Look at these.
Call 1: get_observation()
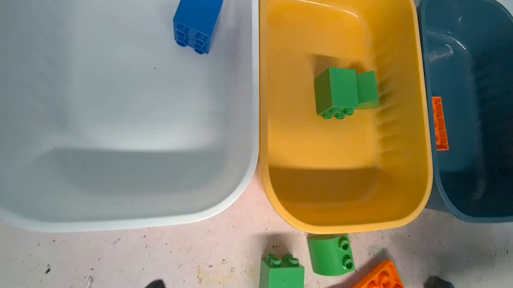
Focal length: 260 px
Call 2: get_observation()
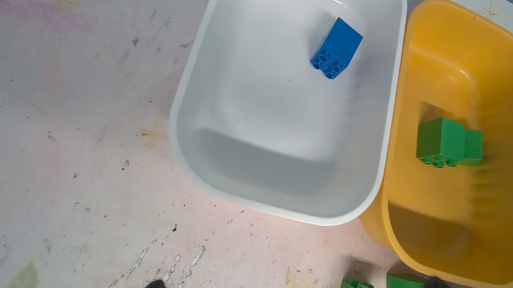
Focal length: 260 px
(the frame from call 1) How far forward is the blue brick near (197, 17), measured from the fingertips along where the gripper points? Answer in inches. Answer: 7.0
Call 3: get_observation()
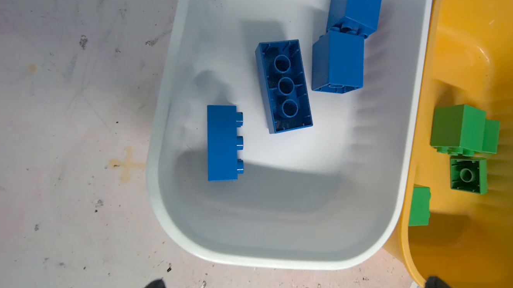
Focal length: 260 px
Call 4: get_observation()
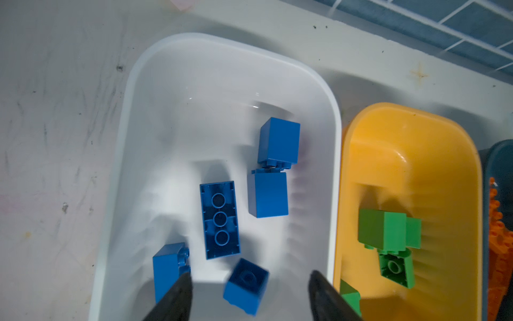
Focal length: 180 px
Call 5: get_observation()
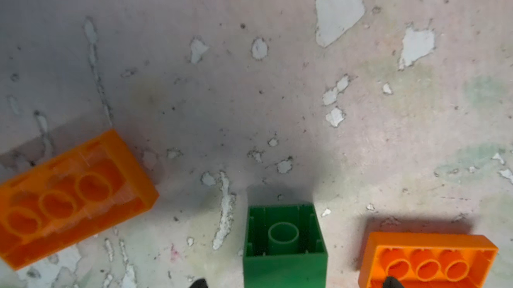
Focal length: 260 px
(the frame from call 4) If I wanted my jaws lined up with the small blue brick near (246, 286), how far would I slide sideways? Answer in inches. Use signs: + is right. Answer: -0.1
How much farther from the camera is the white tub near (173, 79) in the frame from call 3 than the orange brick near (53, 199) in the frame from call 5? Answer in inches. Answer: 1.4
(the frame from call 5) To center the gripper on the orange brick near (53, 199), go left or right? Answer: left
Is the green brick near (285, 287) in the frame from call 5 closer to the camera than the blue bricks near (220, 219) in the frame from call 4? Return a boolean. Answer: true
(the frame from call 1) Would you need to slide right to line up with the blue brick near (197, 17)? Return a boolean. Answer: false
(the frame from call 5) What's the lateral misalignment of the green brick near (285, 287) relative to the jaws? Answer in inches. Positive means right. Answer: -0.1
